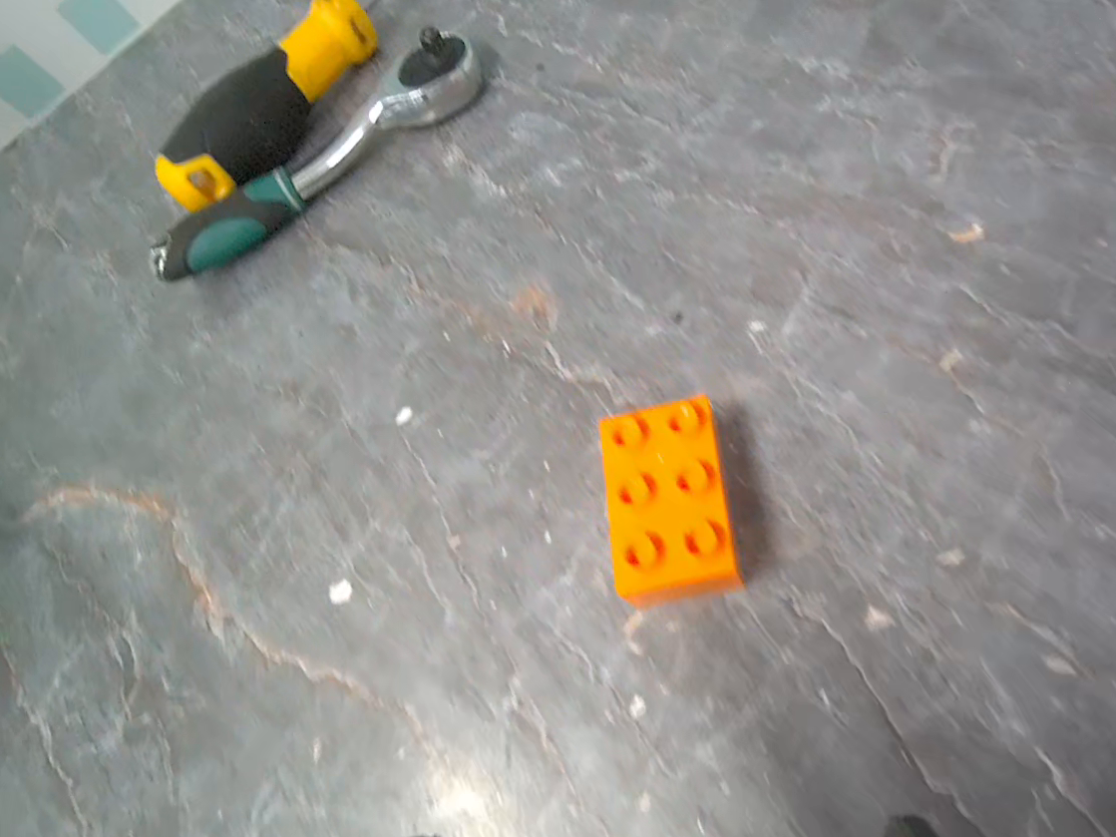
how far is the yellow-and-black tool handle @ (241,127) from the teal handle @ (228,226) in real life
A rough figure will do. 0.04 meters
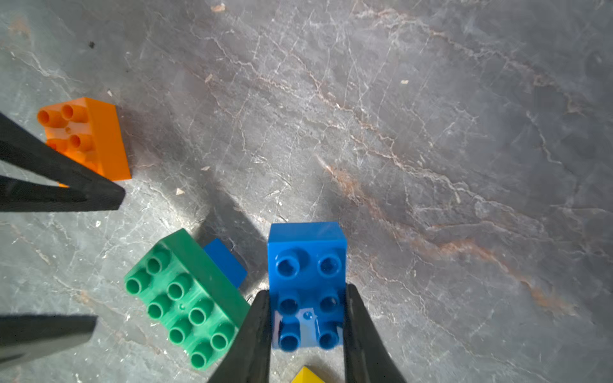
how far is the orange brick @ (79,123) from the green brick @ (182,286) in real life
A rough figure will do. 0.11 meters
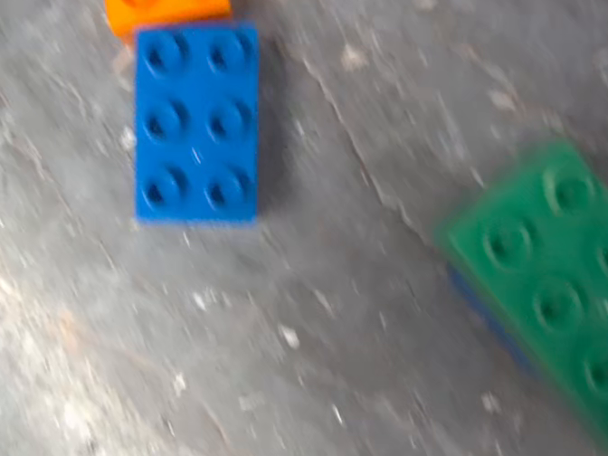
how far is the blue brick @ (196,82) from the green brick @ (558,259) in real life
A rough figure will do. 0.09 meters
